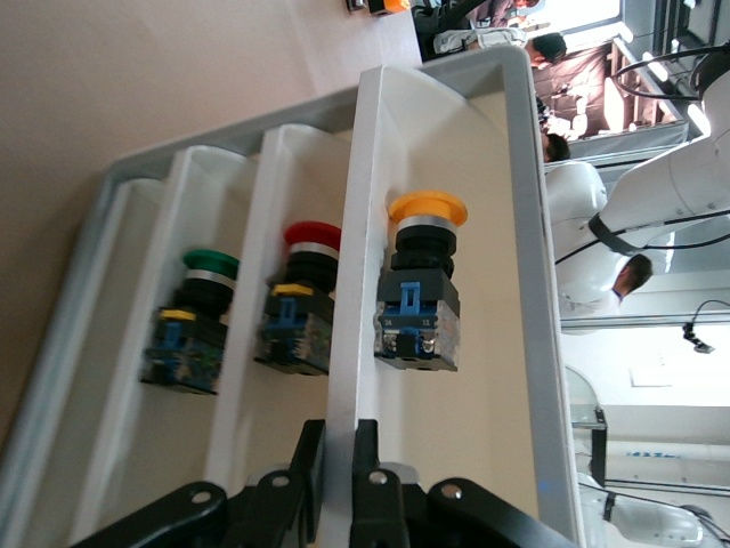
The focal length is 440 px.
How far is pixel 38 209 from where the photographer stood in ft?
0.882

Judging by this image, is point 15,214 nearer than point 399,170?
No

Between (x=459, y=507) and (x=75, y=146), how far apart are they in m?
0.323

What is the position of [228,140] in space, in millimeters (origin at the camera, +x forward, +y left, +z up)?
(270, 86, 85)

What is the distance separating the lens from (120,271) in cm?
27.9

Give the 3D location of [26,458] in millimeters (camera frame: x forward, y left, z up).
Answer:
(238, 186, -97)

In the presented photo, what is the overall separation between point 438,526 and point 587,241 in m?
0.655

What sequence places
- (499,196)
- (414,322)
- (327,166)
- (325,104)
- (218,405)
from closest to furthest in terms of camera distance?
(414,322), (218,405), (499,196), (325,104), (327,166)

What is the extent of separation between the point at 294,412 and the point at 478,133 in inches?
6.72

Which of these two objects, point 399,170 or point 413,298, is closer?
point 413,298

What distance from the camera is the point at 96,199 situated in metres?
0.299

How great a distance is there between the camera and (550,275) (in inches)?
6.42

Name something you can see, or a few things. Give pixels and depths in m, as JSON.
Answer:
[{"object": "orange-yellow capped button", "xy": [420, 290], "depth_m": 0.179}]

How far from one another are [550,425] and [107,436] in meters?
0.197

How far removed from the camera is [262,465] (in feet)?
0.654

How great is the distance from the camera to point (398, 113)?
8.76 inches

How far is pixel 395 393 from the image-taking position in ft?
0.626

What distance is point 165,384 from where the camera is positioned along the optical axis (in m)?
0.224
